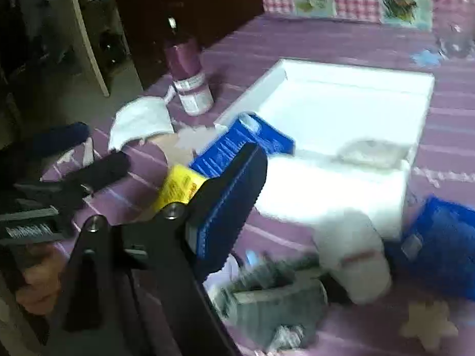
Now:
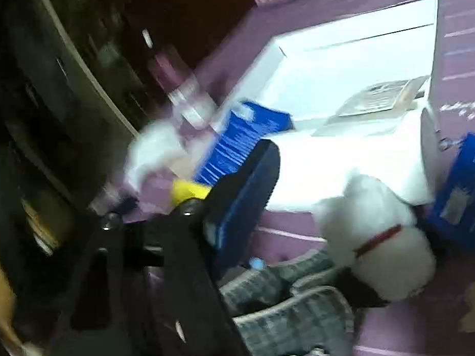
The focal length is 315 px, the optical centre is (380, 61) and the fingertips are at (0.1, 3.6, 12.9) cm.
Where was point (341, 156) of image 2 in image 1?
[337, 189]
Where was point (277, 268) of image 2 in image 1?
[274, 261]
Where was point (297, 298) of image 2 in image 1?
[293, 284]
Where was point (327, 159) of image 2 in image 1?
[325, 188]
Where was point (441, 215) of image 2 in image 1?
[403, 251]
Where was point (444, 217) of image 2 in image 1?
[404, 253]
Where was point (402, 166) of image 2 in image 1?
[384, 210]
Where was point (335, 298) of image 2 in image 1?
[321, 289]
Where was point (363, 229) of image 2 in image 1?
[350, 247]
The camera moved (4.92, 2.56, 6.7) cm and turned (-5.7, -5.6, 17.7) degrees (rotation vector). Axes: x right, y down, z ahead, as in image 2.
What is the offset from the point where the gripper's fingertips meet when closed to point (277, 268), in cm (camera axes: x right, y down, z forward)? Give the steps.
In image 1: (274, 261)
Lens distortion: too large to triangulate
Estimated depth ≈ 15.4 cm
Right of the camera ≈ -6.3 cm
Down from the camera ≈ 12.6 cm
Offset = (right, down, depth) − fingertips = (-6.3, 12.6, 15.4) − (0.1, 3.6, 12.9) = (-6.4, 9.0, 2.5) cm
Is that point where the fingertips would close? no
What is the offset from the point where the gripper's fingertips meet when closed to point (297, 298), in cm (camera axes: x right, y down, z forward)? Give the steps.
In image 1: (293, 284)
Lens distortion: too large to triangulate
Estimated depth ≈ 11.9 cm
Right of the camera ≈ -4.1 cm
Down from the camera ≈ 11.7 cm
Offset = (right, down, depth) − fingertips = (-4.1, 11.7, 11.9) − (0.1, 3.6, 12.9) = (-4.2, 8.1, -1.0) cm
Is that point where the fingertips would close? no
